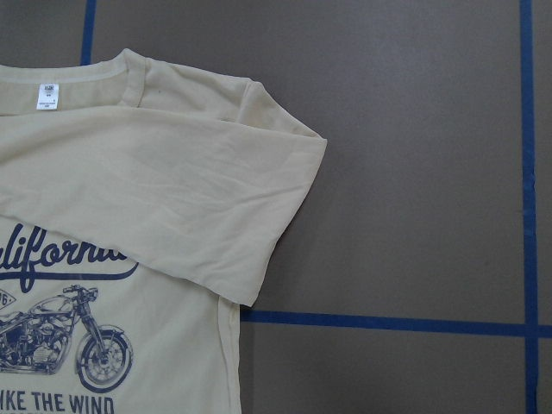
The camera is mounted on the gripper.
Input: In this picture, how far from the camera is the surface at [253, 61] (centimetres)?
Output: 36.4 cm.
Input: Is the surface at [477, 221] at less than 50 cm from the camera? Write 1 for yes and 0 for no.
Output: 1
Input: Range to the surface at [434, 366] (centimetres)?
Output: 32.0 cm.
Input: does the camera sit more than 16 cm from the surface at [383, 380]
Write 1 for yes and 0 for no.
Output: 1
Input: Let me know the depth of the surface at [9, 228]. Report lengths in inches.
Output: 14.5 in.
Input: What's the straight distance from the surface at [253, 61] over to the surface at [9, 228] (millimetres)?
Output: 273 mm.
